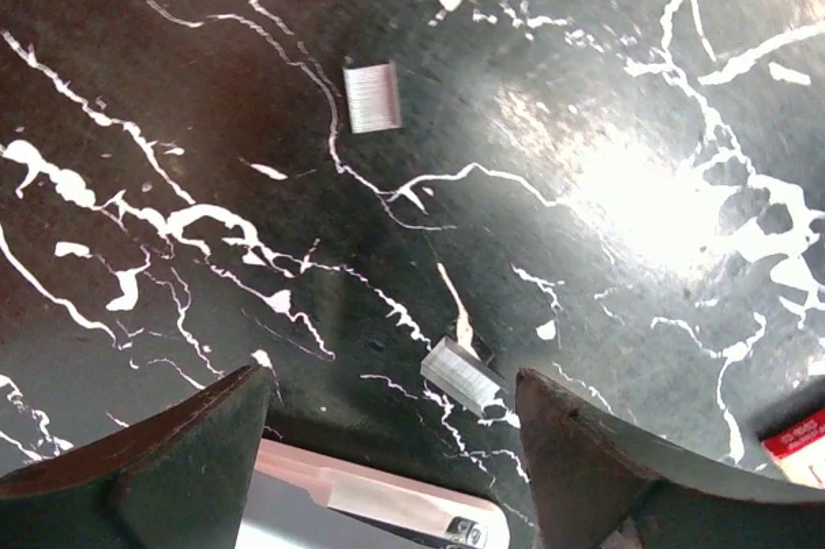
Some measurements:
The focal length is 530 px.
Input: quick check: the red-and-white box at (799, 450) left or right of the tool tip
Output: Right
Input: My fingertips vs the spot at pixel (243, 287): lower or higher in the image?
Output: Lower
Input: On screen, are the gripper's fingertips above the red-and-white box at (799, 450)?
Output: Yes
